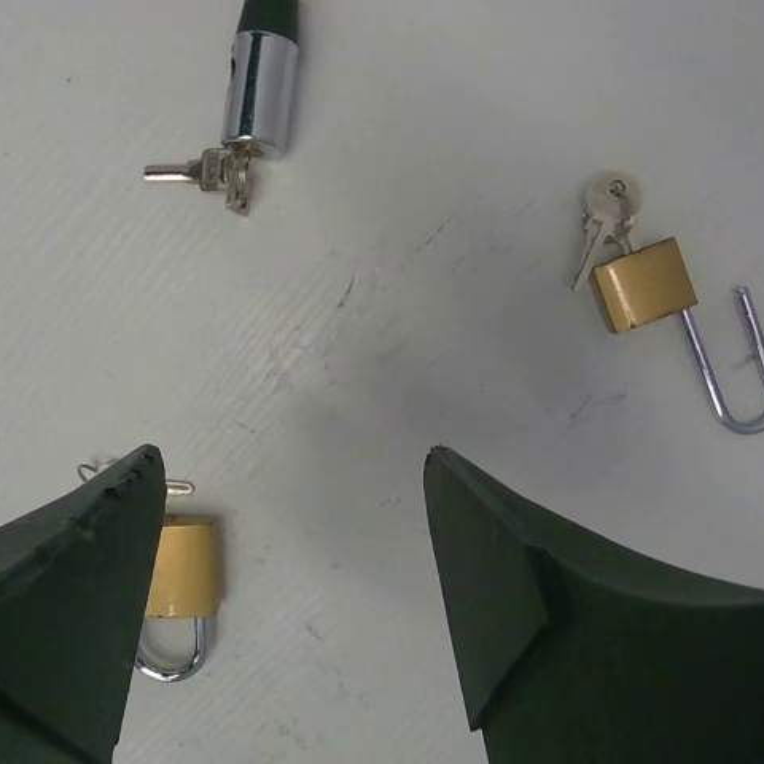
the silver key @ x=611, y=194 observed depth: 22.6 centimeters
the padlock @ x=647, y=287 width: 2.9 centimeters
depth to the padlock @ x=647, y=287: 22.0 centimeters
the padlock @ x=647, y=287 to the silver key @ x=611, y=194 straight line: 3.7 centimeters
